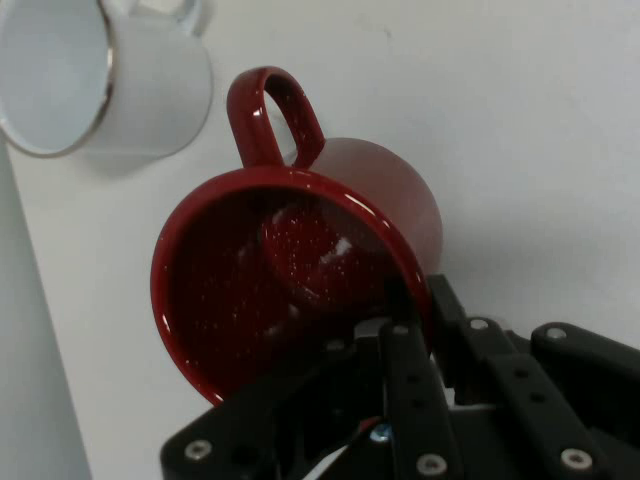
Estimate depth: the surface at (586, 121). The surface at (586, 121) sits about 24.9 centimeters away.
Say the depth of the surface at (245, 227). Somewhere near 23.2 centimeters.
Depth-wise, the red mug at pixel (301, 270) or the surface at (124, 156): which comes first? The red mug at pixel (301, 270) is nearer the lens.
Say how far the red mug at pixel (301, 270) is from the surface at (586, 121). Best guess: 13.1 centimeters.
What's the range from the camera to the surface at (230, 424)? Approximately 11.6 centimeters.
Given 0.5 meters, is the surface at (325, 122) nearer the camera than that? yes
